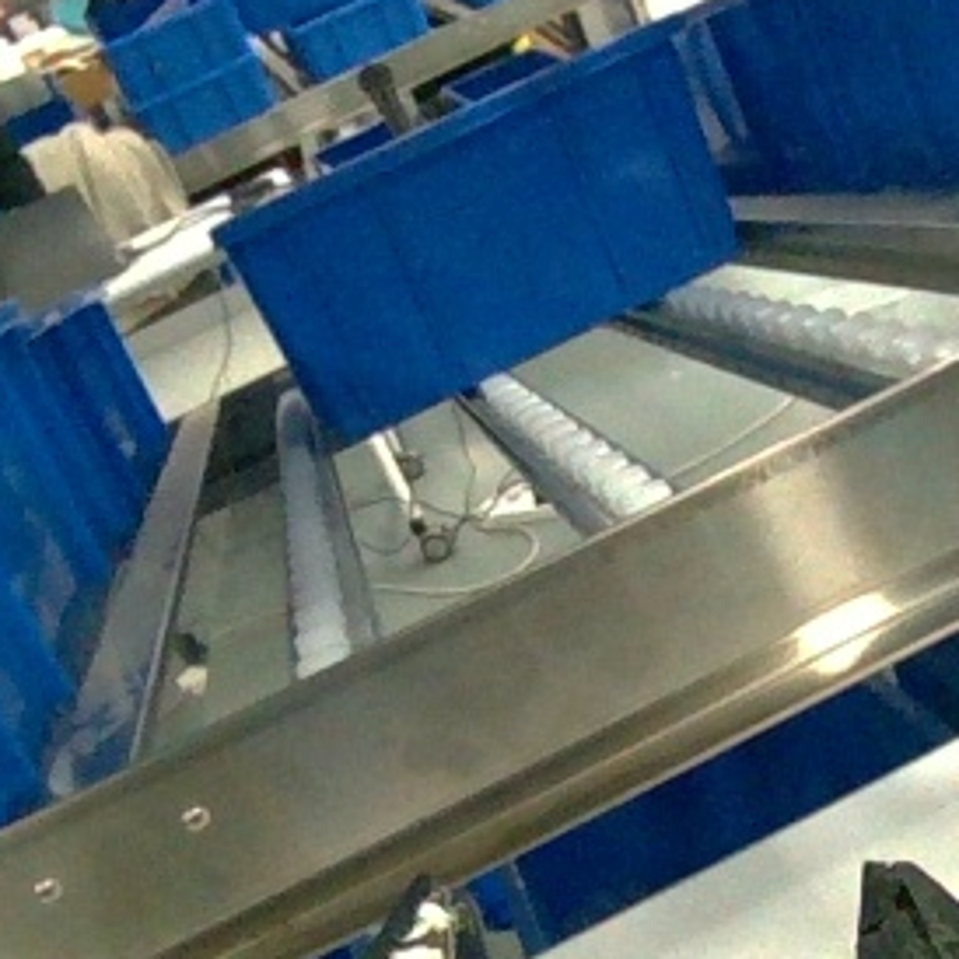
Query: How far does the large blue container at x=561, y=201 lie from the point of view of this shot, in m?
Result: 0.967 metres.
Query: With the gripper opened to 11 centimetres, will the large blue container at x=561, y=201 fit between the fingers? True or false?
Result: False.
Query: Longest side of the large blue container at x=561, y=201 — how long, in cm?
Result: 32.4 centimetres.
